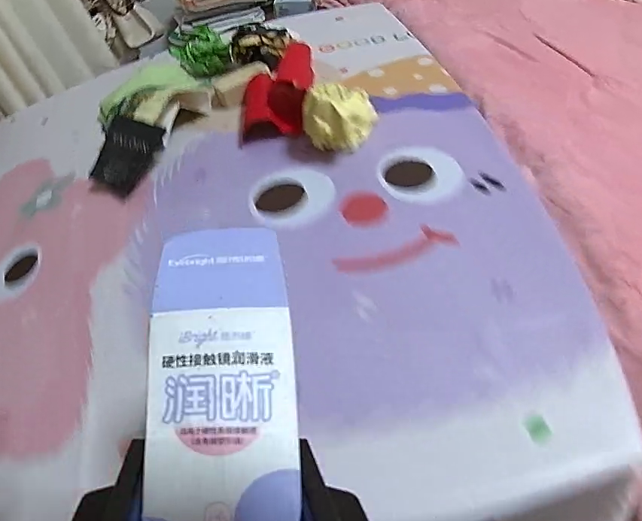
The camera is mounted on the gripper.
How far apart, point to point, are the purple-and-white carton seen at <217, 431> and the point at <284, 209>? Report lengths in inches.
I get 10.3 inches.

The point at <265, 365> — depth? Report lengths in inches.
Its depth is about 4.0 inches.

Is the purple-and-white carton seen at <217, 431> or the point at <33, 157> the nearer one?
The purple-and-white carton seen at <217, 431> is closest.

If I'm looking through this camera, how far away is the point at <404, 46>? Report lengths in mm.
Approximately 499 millimetres.

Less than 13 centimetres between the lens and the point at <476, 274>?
no

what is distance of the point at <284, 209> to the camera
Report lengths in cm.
Maybe 34.3 centimetres.

